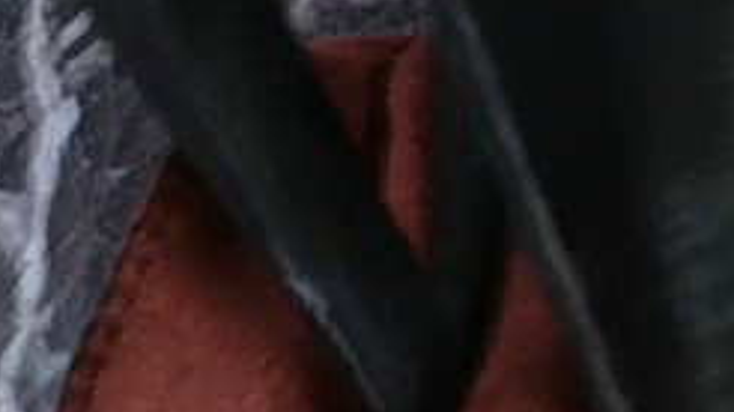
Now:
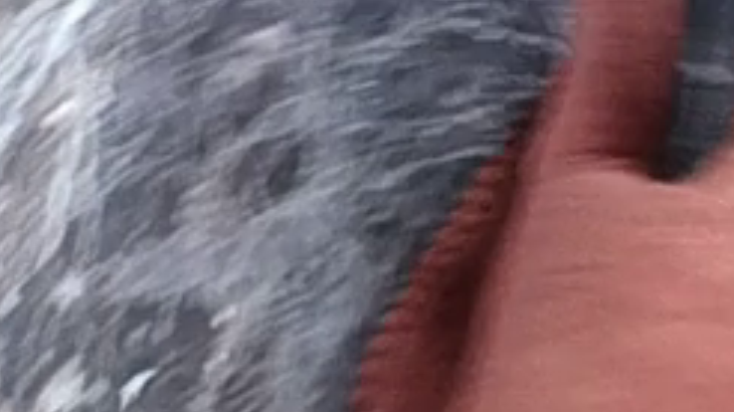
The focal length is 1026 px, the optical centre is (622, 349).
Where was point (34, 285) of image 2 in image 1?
out of view
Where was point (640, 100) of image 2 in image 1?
moved
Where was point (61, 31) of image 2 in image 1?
out of view
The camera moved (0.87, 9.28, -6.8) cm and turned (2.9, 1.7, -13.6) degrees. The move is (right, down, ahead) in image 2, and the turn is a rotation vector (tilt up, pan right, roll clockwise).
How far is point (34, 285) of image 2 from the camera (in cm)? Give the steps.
Same point in image 1: out of view, so can't triangulate
Estimated depth ~ 17.8 cm
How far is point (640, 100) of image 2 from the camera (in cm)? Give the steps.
Same point in image 1: it moved, so can't triangulate
Estimated depth ~ 14.7 cm
